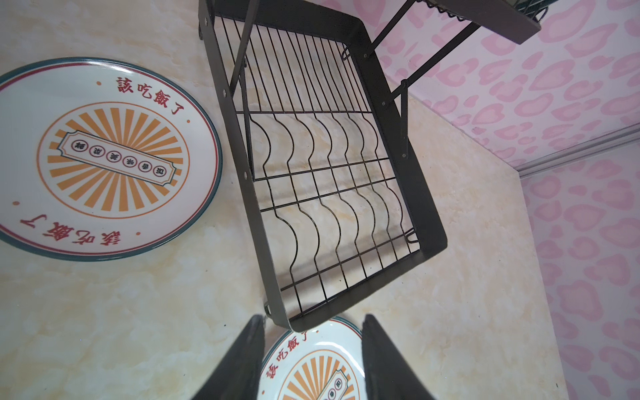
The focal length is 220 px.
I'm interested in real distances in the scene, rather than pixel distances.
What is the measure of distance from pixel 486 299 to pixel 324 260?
400mm

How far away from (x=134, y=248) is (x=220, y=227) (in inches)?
3.26

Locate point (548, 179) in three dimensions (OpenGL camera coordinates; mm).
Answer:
(747, 60, -707)

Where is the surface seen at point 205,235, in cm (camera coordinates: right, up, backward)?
(-12.3, -3.9, -25.8)

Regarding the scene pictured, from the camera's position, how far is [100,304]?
0.666ft

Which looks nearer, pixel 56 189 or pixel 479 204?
pixel 56 189

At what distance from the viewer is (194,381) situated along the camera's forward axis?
0.715 ft

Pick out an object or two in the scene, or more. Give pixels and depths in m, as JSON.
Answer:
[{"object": "sunburst plate", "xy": [312, 367], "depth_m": 0.272}]

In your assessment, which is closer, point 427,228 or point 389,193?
point 427,228

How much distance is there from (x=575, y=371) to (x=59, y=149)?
105.2cm

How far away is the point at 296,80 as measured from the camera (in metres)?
0.377

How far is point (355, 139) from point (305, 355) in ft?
1.057

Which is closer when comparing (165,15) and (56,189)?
(56,189)

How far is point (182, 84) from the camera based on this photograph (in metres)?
0.296

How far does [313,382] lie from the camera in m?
0.268

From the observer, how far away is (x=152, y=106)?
0.264 metres

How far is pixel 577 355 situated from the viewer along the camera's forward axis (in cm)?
55.7

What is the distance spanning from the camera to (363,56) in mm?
420
